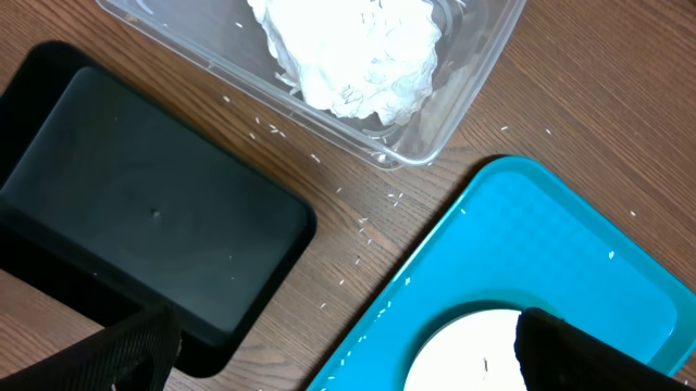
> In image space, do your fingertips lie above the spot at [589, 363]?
yes
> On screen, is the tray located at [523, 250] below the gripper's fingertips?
no
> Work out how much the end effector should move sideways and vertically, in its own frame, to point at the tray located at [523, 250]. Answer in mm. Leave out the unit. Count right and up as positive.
178, -136
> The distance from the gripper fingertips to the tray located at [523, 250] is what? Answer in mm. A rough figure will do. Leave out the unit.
320
